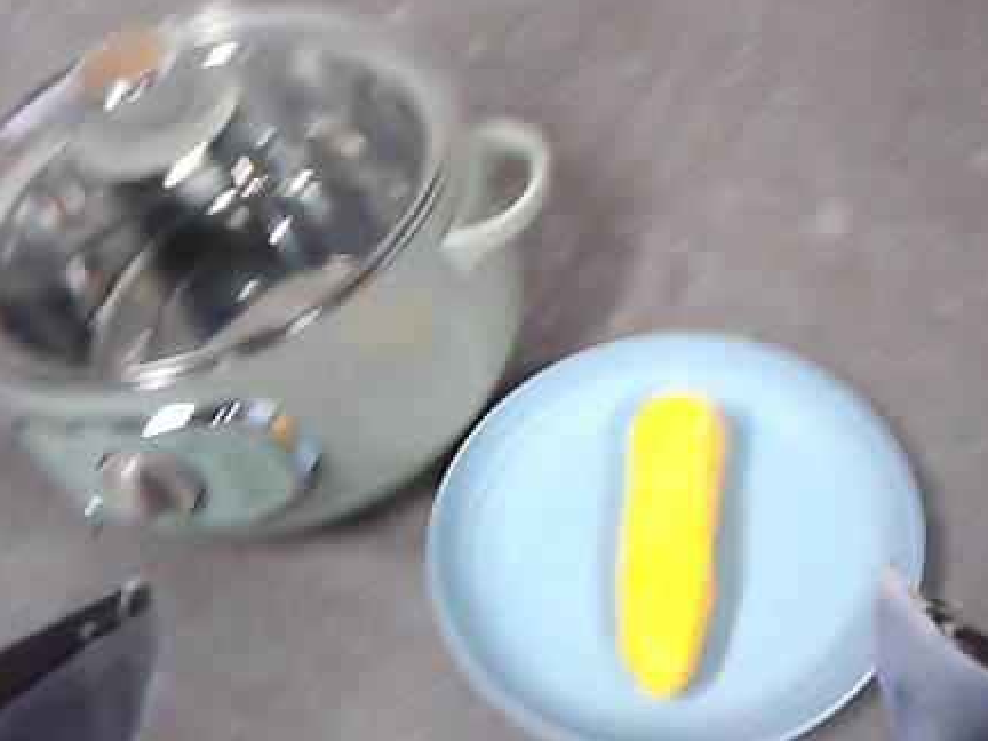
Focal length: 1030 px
Question: Looking down from my wrist, is the knob seen at (147, 483) off to my left?
Answer: yes

Question: I need to know whether the plate seen at (822, 506) is less than 20 inches from the hand's fingertips.
Answer: yes

Question: Given the gripper's current pointing direction, how far ahead of the fingertips is the knob seen at (147, 483)? Roughly is fine.
Answer: 10 inches

